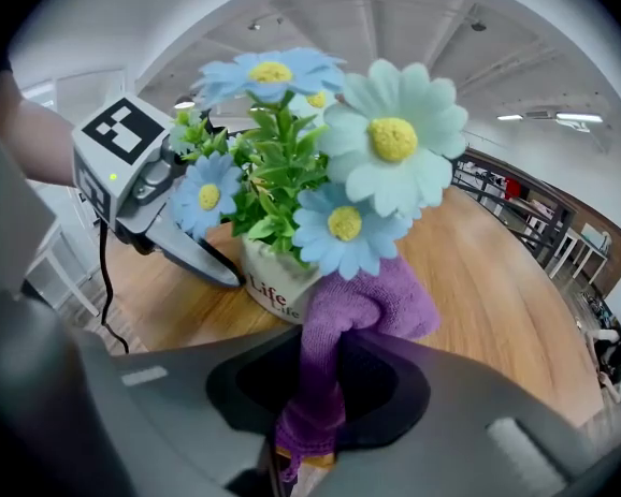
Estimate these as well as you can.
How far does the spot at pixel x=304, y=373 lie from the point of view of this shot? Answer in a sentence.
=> The estimated depth of the spot at pixel x=304, y=373 from the camera is 0.087 m.
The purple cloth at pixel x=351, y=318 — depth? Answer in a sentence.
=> The estimated depth of the purple cloth at pixel x=351, y=318 from the camera is 0.092 m.
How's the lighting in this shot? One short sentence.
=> The room is bright and evenly lit, with dark corners from the fisheye lens.
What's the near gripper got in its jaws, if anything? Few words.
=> A purple cloth
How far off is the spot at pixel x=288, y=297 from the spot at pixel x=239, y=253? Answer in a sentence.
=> The 3D distance between the spot at pixel x=239, y=253 and the spot at pixel x=288, y=297 comes to 0.129 m.
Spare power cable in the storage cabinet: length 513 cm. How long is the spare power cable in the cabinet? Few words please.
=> 513 cm
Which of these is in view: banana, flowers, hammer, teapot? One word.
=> Flowers
